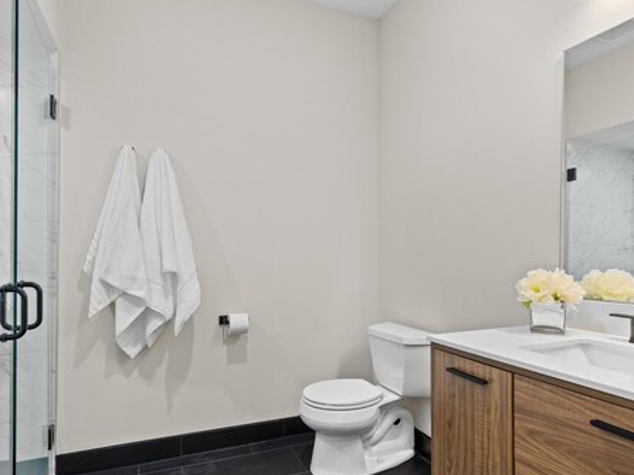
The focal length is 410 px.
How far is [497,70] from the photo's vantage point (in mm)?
1952

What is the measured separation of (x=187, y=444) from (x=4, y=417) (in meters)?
1.13

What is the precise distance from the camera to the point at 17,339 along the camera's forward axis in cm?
136

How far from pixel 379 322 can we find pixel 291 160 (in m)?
1.21

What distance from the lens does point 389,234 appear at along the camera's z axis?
2696 millimetres

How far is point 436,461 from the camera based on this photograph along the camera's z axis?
1.44 metres

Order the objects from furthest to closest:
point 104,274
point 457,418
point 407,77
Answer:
point 407,77 > point 104,274 > point 457,418

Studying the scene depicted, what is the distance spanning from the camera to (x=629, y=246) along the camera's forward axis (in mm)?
1443

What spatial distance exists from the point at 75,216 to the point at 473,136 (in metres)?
2.03

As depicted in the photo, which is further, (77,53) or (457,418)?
(77,53)

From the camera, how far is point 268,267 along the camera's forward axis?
2.49m

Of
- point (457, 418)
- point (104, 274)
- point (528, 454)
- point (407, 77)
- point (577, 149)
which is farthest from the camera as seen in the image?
point (407, 77)

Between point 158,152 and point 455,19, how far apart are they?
1696 mm

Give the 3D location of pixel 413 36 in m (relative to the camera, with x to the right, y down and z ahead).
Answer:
(0.57, -1.19, 2.53)

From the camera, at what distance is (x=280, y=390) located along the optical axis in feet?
8.17

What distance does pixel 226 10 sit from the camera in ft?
8.03

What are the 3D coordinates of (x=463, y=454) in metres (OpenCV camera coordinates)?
(0.47, 0.71, 1.33)

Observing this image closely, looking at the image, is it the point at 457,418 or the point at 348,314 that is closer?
the point at 457,418

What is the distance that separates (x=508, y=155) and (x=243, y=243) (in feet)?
4.77

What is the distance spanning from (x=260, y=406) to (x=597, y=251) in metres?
1.89

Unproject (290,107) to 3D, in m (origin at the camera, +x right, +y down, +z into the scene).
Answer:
(-0.17, -0.81, 2.59)

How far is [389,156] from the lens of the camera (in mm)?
2724

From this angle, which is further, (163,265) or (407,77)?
(407,77)
